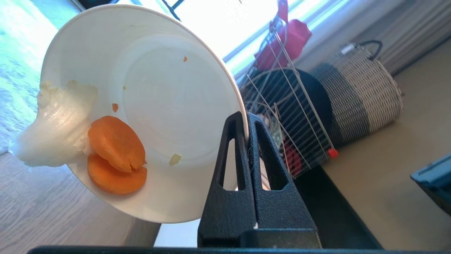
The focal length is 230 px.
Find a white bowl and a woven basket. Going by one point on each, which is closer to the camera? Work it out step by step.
White bowl: at (121, 47), depth: about 14.2 cm
Woven basket: at (356, 79), depth: about 90.9 cm
Compare the depths: 14.2 < 90.9
Closer to the camera: white bowl
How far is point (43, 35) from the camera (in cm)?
88.0
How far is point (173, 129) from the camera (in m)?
0.183
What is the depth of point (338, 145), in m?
0.986
